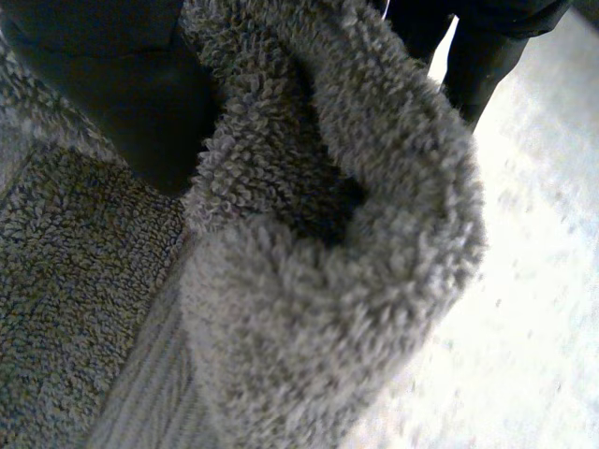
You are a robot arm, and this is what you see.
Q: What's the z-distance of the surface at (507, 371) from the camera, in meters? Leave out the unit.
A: 0.471
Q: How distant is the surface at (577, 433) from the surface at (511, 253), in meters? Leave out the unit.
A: 0.238
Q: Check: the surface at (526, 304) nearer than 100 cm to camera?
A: yes
